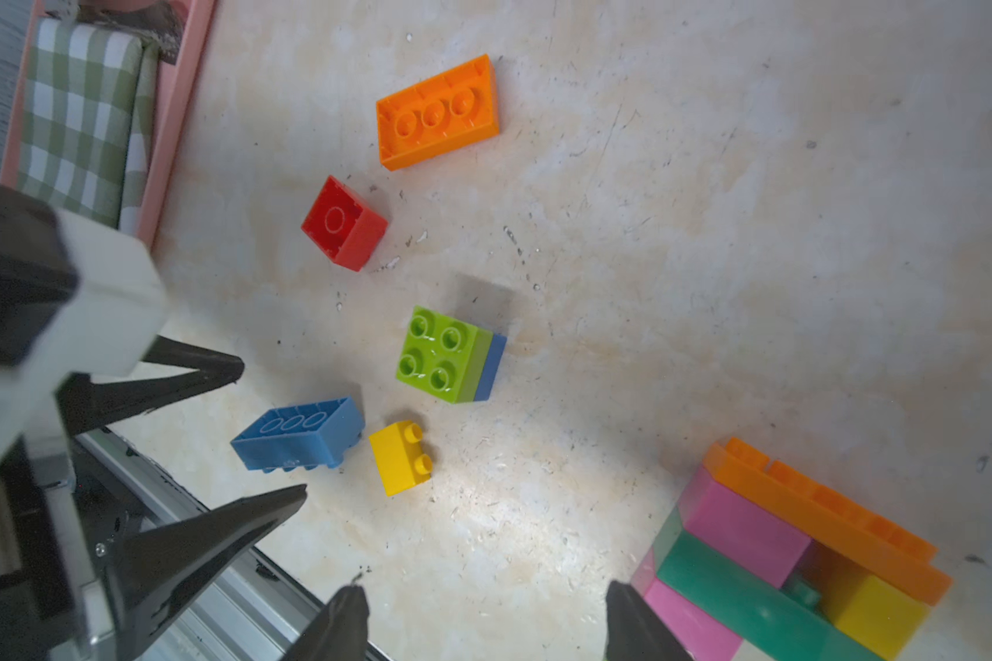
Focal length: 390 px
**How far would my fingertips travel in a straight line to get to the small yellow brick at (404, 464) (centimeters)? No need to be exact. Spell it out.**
Eleven centimetres

